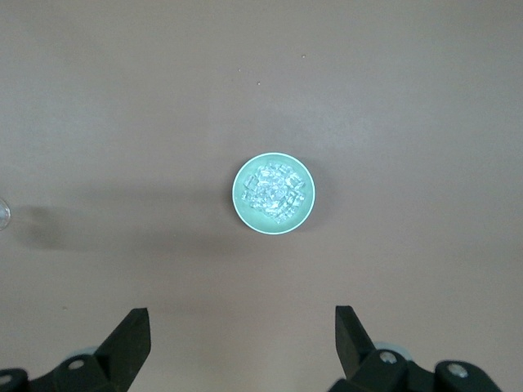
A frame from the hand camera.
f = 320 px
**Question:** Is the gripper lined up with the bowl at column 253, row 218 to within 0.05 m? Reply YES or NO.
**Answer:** YES

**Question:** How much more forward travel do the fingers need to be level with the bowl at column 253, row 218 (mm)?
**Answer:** Depth-wise, along the approach, the bowl at column 253, row 218 lies in front of the fingers by 385 mm.

